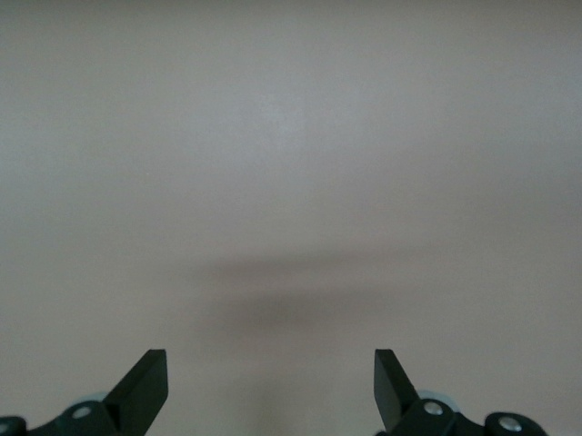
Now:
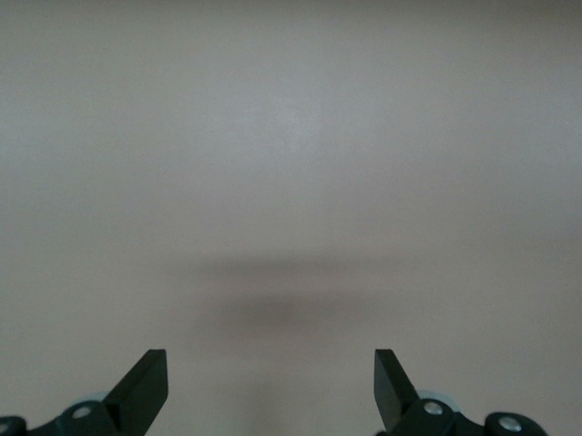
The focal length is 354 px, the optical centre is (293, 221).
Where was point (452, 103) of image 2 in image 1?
[439, 89]
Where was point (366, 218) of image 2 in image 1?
[357, 212]
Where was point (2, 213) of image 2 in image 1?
out of view
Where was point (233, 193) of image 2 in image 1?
[221, 195]
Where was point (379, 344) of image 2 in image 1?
[379, 341]
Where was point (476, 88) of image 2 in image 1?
[462, 73]
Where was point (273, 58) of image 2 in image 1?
[253, 55]
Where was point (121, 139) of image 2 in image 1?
[105, 146]
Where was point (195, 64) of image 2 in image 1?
[175, 66]
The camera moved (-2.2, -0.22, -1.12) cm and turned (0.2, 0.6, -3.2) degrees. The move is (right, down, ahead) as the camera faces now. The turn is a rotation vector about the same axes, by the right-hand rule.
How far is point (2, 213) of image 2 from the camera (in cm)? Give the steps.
In image 1: out of view, so can't triangulate
Depth: about 60.5 cm
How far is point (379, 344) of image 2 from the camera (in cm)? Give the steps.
In image 1: (379, 341)
Lens distortion: small
With the camera's turn undone = (379, 341) rotated by (-0.2, -0.6, 3.2) degrees = (368, 347)
Shift in x = 368 - 379 = -11 px
Pixels from centre = 368 - 293 = 75 px
Depth = (focal length * move right - pixels from centre * move ahead) / shift = (354 * (-2.2) - 75 * (-1.12)) / (-11) = (-778.8 - (-84)) / (-11) = -694.8 / (-11) = 63.2 cm
